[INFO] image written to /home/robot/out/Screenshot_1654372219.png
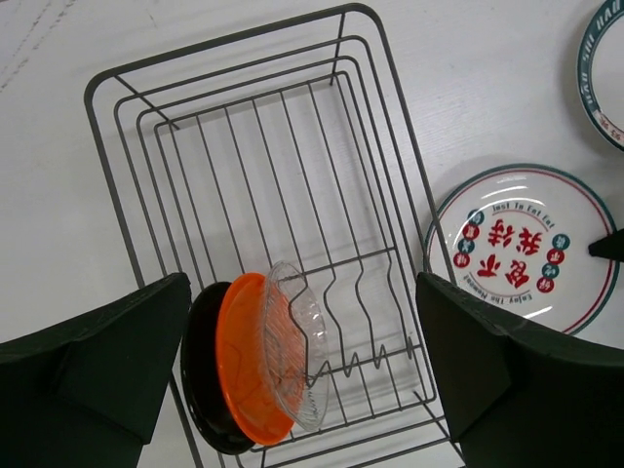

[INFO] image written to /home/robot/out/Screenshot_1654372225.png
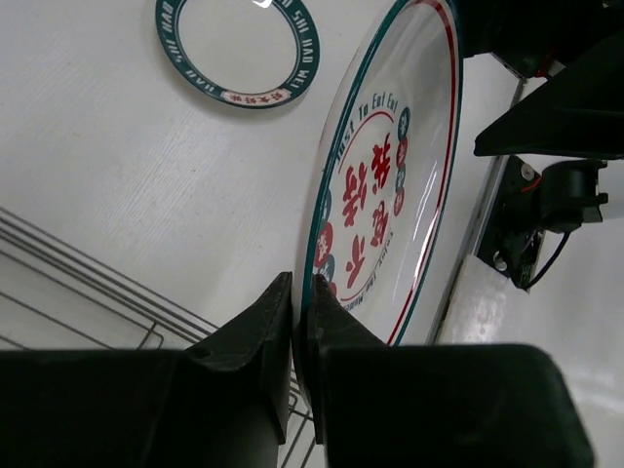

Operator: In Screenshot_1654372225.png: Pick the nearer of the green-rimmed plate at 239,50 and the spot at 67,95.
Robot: the spot at 67,95
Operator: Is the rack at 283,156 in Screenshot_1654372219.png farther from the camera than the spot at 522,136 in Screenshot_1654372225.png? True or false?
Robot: true
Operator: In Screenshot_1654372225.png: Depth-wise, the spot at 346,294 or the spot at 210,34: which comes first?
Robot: the spot at 346,294
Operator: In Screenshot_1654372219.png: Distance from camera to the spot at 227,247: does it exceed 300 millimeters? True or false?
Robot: true
